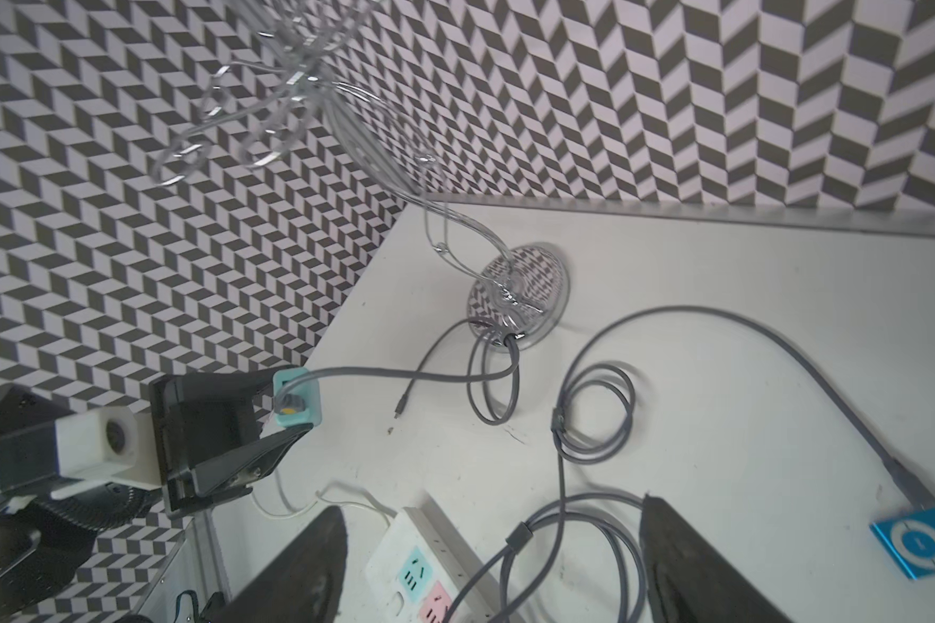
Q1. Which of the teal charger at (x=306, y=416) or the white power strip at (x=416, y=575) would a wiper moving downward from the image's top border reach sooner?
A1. the teal charger

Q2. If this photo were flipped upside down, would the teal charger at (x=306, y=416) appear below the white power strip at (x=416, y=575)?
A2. yes

